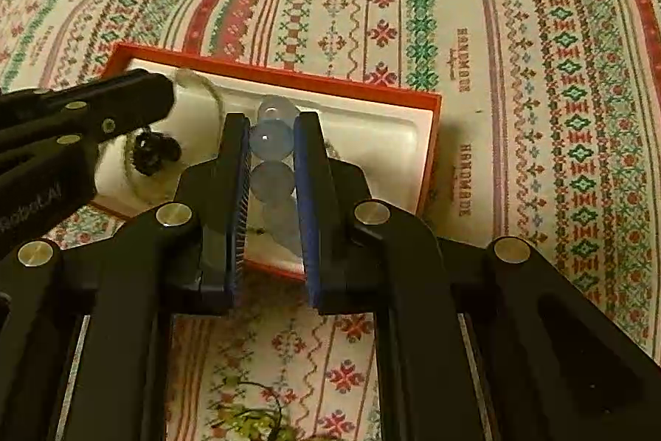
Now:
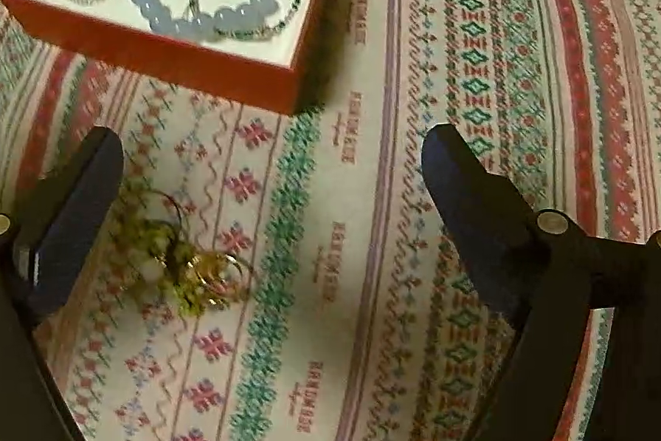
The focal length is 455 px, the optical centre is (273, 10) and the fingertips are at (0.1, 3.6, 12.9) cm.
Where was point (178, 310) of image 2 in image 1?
out of view
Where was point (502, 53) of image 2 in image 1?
[611, 206]
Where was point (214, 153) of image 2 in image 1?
[313, 346]
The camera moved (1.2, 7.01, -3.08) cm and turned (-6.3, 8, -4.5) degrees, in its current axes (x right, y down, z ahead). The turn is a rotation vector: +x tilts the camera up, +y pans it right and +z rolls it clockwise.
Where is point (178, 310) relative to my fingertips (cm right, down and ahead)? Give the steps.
Match in image 1: out of view, so can't triangulate
Depth by eye ≈ 18.4 cm
Right of the camera ≈ -4.6 cm
Down from the camera ≈ 14.6 cm
Offset = (right, down, depth) - fingertips = (-4.6, 14.6, 18.4) - (0.1, 3.6, 12.9) = (-4.7, 11.0, 5.5) cm
If I closed now, would that point be between the fingertips? no
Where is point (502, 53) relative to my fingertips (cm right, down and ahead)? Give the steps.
Match in image 1: (611, 206)
Lens distortion: too large to triangulate
Depth by eye ≈ 23.9 cm
Right of the camera ≈ 13.3 cm
Down from the camera ≈ 2.5 cm
Offset = (right, down, depth) - fingertips = (13.3, 2.5, 23.9) - (0.1, 3.6, 12.9) = (13.2, -1.1, 11.0) cm
If I closed now, would that point be between the fingertips? no
